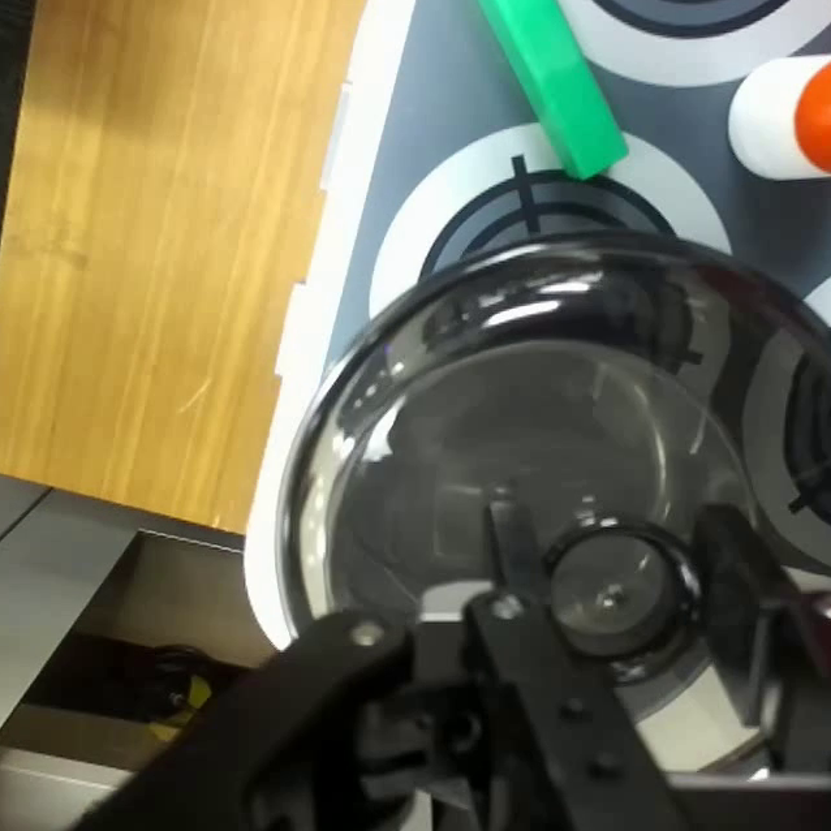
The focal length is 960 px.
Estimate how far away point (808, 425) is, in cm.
19.2
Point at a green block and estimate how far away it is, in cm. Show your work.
Position in the image: (594, 137)
Edge pixels: (519, 84), (581, 53)
Size in pixels = √((581 - 519)² + (84 - 53)²) = 69 px
Actual size ≈ 1.9 cm
Depth = focal length · actual size / size in pixels = 960 · 1.9 / 69 = 26.4 cm
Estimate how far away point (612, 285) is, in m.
0.186
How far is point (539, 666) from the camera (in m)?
0.107
